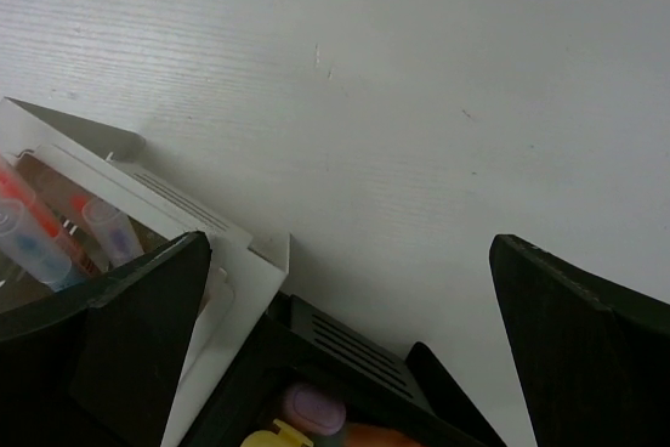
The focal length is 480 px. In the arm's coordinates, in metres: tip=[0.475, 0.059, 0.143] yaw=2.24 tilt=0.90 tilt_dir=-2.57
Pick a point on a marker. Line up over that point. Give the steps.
Marker: pixel (6, 224)
Where the gripper would land: (322, 219)
Offset right in the picture: about -0.101 m
Offset up in the picture: about 0.007 m
Picture right, in the arm's axes = (cos(yaw), sin(yaw)) = (cos(2.24), sin(2.24)) = (-0.620, 0.784)
Picture up, in the arm's axes = (-sin(yaw), cos(yaw)) = (-0.784, -0.620)
Move = offset right * picture right + offset up * picture up = -0.101 * (-0.620, 0.784) + 0.007 * (-0.784, -0.620) = (0.057, -0.084) m
Target = tip + move = (0.475, 0.059) + (0.057, -0.084) = (0.532, -0.025) m
Distance to move = sqrt(0.057^2 + (-0.084)^2) = 0.102 m
Lined up already (within 0.02 m)? 0.102 >= 0.02, so no
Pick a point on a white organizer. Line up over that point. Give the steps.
White organizer: pixel (244, 288)
Where the gripper would land: (322, 219)
Offset right in the picture: about -0.032 m
Offset up in the picture: about -0.015 m
Picture right, in the arm's axes = (cos(yaw), sin(yaw)) = (cos(2.24), sin(2.24)) = (-0.620, 0.784)
Picture up, in the arm's axes = (-sin(yaw), cos(yaw)) = (-0.784, -0.620)
Move = offset right * picture right + offset up * picture up = -0.032 * (-0.620, 0.784) + (-0.015) * (-0.784, -0.620) = (0.032, -0.016) m
Target = tip + move = (0.475, 0.059) + (0.032, -0.016) = (0.507, 0.043) m
Distance to move = sqrt(0.032^2 + (-0.016)^2) = 0.036 m
Lined up already (within 0.02 m)? 0.036 >= 0.02, so no
